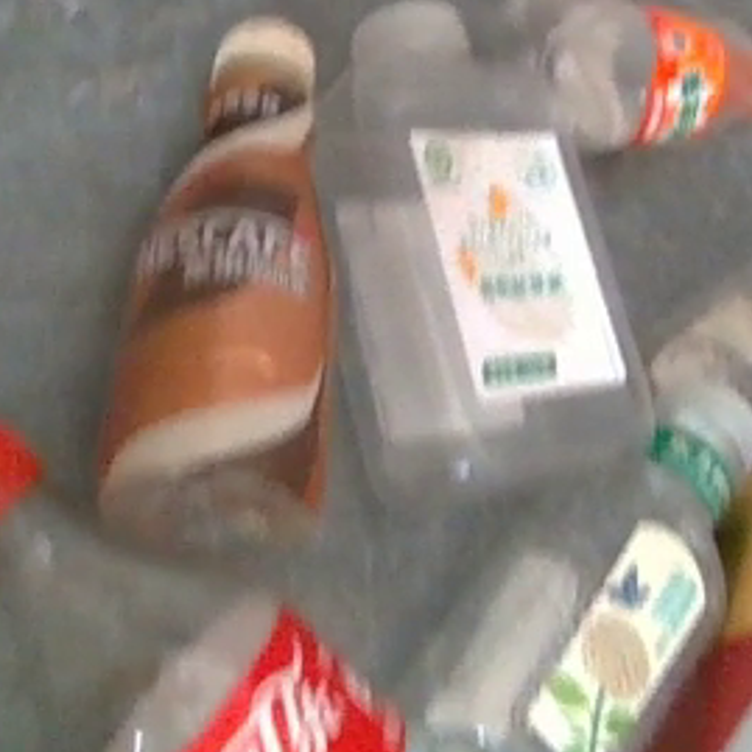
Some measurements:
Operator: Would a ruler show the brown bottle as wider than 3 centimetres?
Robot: yes
